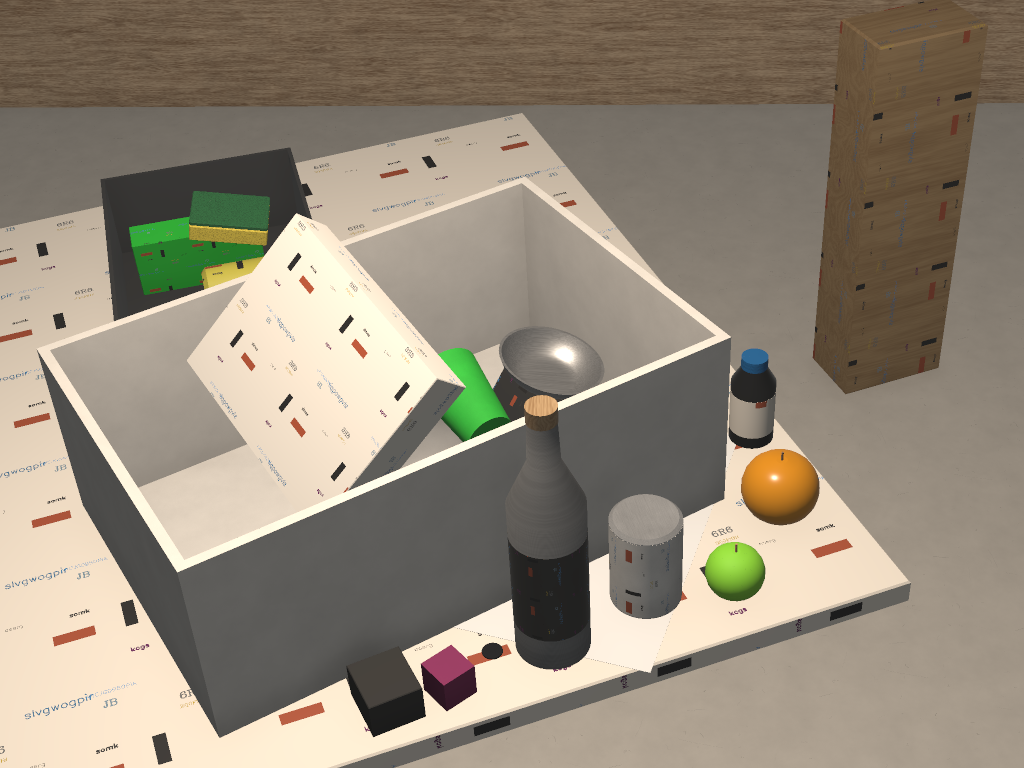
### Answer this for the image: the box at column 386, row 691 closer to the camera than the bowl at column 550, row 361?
yes

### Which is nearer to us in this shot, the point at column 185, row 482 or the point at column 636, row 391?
point at column 636, row 391

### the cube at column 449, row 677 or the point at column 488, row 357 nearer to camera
cube at column 449, row 677

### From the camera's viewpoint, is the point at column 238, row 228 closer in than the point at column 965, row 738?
yes

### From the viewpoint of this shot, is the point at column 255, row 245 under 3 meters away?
yes

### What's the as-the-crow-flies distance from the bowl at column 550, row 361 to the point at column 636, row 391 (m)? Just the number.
0.19

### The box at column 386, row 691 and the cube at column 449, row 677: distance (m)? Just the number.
0.06

